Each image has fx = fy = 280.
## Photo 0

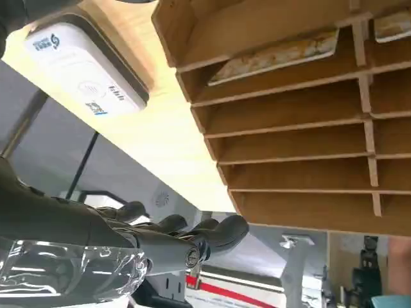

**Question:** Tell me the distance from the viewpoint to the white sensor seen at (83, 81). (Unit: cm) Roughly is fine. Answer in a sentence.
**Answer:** The image puts the white sensor seen at (83, 81) at a depth of 29 centimeters.

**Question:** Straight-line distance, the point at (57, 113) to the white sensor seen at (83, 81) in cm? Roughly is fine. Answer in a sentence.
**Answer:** The direct distance between the point at (57, 113) and the white sensor seen at (83, 81) works out to 188 centimeters.

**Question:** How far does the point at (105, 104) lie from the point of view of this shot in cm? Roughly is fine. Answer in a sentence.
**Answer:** In this image, the depth of the point at (105, 104) is roughly 32 centimeters.

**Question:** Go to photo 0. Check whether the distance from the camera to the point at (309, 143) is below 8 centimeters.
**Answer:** No

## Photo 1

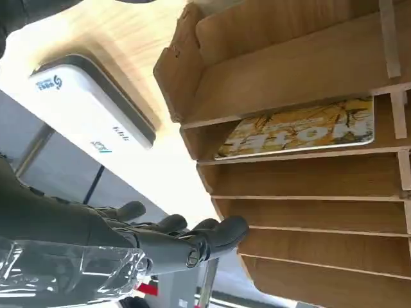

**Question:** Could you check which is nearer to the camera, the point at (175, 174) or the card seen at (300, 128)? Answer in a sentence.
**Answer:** The point at (175, 174) and the card seen at (300, 128) differ in depth, and the closer of them is the card seen at (300, 128).

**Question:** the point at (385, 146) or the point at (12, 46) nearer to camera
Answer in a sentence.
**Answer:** Checking the point at (385, 146) against the point at (12, 46), the one with less depth is the point at (385, 146).

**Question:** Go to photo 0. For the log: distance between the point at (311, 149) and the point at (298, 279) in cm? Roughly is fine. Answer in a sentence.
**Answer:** The distance of the point at (311, 149) from the point at (298, 279) is about 346 centimeters.

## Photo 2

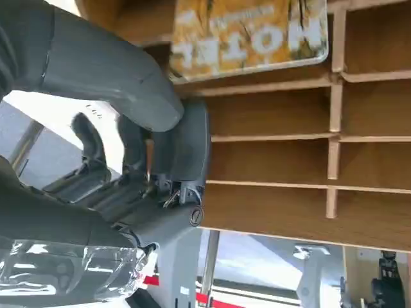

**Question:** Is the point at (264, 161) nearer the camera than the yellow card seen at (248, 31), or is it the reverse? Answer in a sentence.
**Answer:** Checking the point at (264, 161) against the yellow card seen at (248, 31), the one with less depth is the yellow card seen at (248, 31).

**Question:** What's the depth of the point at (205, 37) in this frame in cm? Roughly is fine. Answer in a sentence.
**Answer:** The point at (205, 37) sits 11 centimeters from the camera.

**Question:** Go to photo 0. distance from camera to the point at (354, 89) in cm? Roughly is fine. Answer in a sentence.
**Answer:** The distance between the lens and the point at (354, 89) is 17 centimeters.

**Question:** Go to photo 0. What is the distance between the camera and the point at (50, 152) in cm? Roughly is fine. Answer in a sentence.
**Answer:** Relative to the camera, the point at (50, 152) sits at a depth of 254 centimeters.

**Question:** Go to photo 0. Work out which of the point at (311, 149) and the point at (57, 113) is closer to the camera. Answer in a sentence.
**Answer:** Of the two, the point at (311, 149) and the point at (57, 113), the one nearest the camera is the point at (311, 149).

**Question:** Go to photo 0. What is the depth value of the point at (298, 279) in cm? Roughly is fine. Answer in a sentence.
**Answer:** From the lens, the point at (298, 279) is about 320 centimeters away.

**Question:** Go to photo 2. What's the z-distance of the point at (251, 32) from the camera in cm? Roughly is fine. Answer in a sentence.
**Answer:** By my estimate, the point at (251, 32) is 10 centimeters from the camera.

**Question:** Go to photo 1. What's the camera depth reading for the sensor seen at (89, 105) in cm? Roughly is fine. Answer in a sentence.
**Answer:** Along the camera's viewing axis, the sensor seen at (89, 105) is 25 centimeters out.

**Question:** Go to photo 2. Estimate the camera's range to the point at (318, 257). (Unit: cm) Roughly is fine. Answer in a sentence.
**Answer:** The point at (318, 257) is at a depth of 333 centimeters.

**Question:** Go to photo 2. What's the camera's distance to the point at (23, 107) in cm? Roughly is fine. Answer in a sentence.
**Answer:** The point at (23, 107) is at a depth of 33 centimeters.

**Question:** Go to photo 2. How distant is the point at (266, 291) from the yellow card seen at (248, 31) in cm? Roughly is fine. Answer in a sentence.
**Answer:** The point at (266, 291) lies at a distance from the yellow card seen at (248, 31) of about 738 centimeters.

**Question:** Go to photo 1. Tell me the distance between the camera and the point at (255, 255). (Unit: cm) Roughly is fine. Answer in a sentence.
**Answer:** The distance between the lens and the point at (255, 255) is 19 centimeters.

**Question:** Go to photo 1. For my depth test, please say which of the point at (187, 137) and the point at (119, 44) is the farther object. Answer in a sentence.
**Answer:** Seen from the camera, of the point at (187, 137) and the point at (119, 44) the further one is the point at (119, 44).

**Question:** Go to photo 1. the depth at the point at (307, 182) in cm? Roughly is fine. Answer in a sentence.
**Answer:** The point at (307, 182) lies at roughly 15 centimeters from the camera.

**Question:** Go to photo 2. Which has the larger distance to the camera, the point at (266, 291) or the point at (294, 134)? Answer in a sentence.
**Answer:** Comparing how far the point at (266, 291) and the point at (294, 134) are from the camera, the farther is the point at (266, 291).

